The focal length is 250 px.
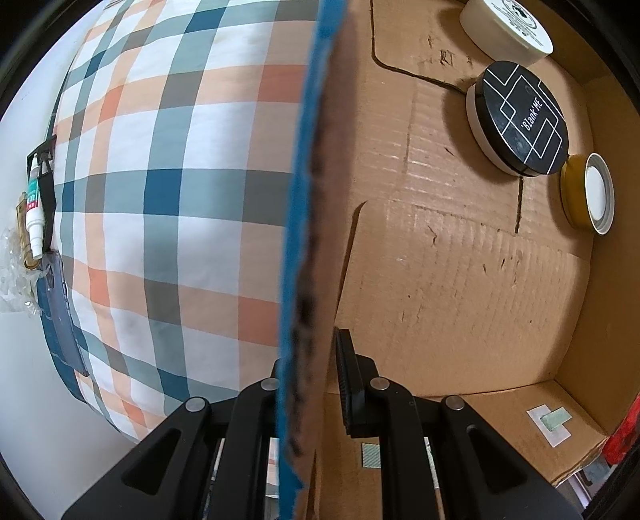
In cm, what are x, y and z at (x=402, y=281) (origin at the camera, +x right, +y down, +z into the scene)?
(4.4, 0.6, 13.1)

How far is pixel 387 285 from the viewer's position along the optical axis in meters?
0.131

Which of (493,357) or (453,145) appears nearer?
(453,145)

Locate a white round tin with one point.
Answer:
(506, 29)

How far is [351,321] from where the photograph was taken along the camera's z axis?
5.33 inches

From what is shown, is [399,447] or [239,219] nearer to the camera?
[399,447]

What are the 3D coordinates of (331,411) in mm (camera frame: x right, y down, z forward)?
(5, 87, 134)

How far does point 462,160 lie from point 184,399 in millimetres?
265

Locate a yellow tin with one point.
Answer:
[588,196]

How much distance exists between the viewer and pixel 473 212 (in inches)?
4.74

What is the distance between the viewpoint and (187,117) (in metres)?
0.114

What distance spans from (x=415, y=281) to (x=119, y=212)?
0.202m

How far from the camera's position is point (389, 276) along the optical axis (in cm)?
13.0

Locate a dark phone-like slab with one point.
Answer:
(60, 312)

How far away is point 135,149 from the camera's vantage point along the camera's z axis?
0.116 meters

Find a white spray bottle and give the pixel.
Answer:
(34, 211)

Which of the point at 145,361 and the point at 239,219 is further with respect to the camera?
the point at 145,361

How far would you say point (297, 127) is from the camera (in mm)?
116

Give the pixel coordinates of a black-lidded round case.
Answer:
(520, 120)

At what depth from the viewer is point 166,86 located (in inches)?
4.19

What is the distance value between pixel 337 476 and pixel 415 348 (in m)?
0.089

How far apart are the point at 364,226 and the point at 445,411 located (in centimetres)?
9.3
